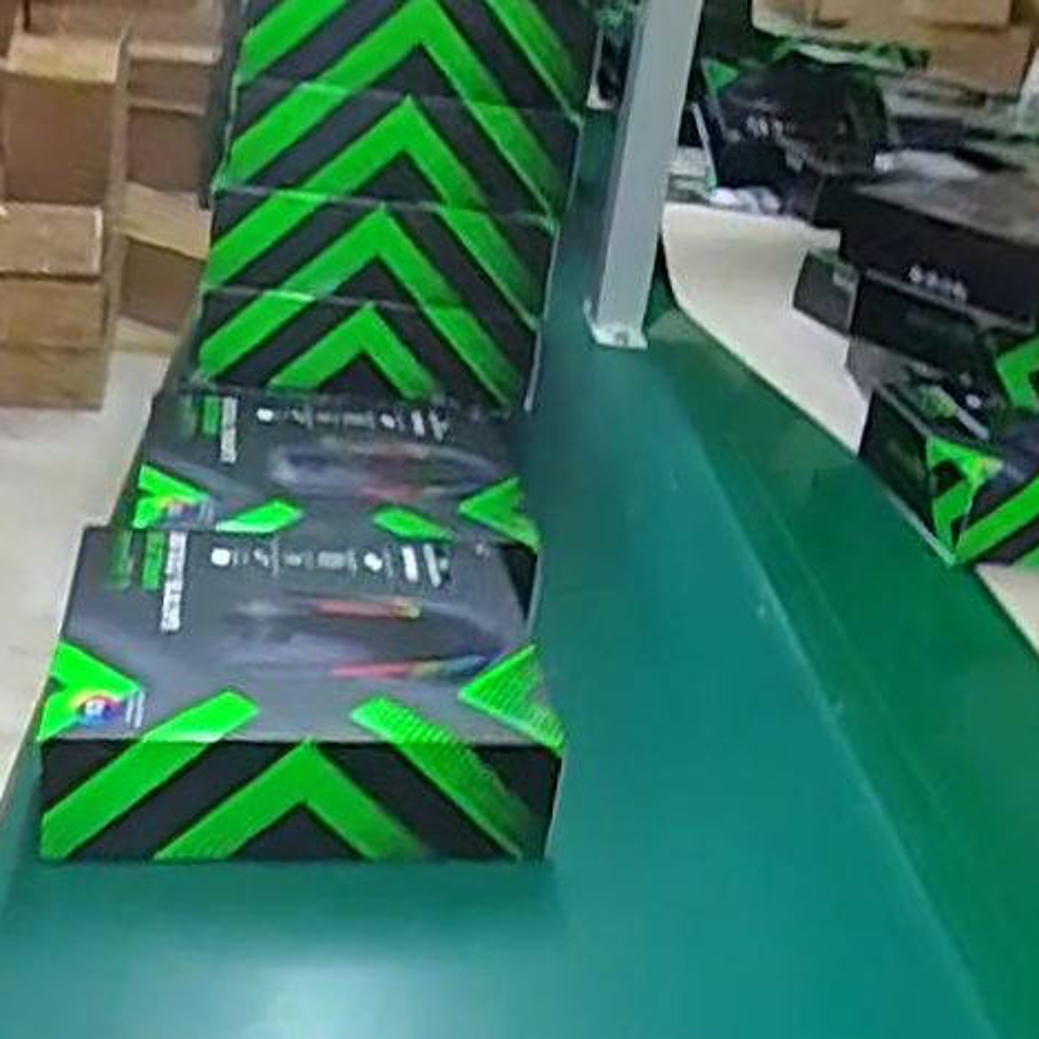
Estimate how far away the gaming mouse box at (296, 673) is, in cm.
56.3
